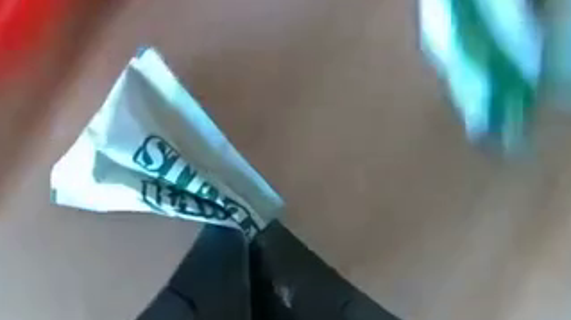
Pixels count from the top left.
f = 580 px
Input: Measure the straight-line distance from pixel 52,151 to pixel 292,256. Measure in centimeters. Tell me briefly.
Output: About 4.6 cm, straight-line.
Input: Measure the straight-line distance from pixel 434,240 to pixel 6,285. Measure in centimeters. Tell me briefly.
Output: About 8.2 cm, straight-line.
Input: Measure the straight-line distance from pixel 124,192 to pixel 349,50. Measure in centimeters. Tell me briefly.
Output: About 5.0 cm, straight-line.
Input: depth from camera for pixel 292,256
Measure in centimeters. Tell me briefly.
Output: Looks like 9.1 cm.
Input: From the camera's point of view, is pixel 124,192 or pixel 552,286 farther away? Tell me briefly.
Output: pixel 552,286
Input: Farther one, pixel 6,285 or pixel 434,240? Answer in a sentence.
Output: The farther one is pixel 434,240.
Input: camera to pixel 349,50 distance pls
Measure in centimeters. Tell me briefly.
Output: 11.3 cm.
